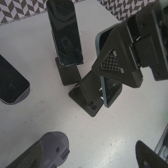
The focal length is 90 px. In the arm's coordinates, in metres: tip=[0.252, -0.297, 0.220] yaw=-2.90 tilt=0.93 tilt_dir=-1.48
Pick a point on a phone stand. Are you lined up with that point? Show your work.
Phone stand: pixel (87, 94)
Spot straight below the gripper: (71, 140)
Gap right in the image ≈ 0.033 m
Gap up in the image ≈ 0.101 m
Image right, in the arm's axes = (cos(yaw), sin(yaw)) = (cos(-2.90), sin(-2.90)) = (-0.971, -0.239)
Image up, in the arm's axes = (-sin(yaw), cos(yaw)) = (0.239, -0.971)
Move = gap right × image right + gap up × image up = 0.033 × (-0.971, -0.239) + 0.101 × (0.239, -0.971) = (-0.008, -0.106) m
Target = tip + move = (0.252, -0.297) + (-0.008, -0.106) = (0.244, -0.403) m
Distance to move = √((-0.008)² + (-0.106)²) = 0.106 m
Lined up (within 0.02 m)? 0.106 ≥ 0.02, so no
